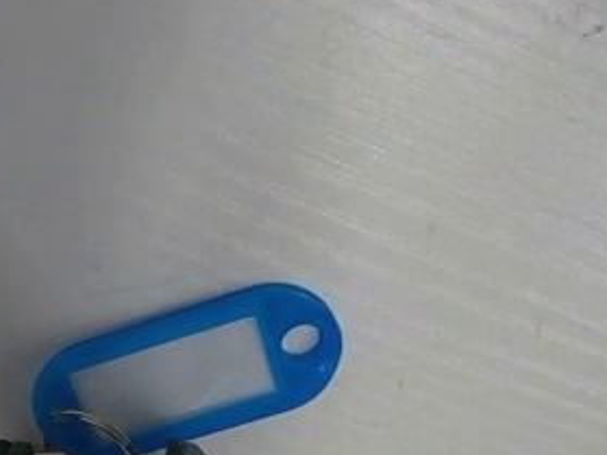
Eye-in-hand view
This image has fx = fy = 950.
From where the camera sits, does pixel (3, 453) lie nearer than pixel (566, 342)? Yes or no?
yes
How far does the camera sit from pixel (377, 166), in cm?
13.7 centimetres
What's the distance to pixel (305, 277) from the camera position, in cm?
14.3 centimetres
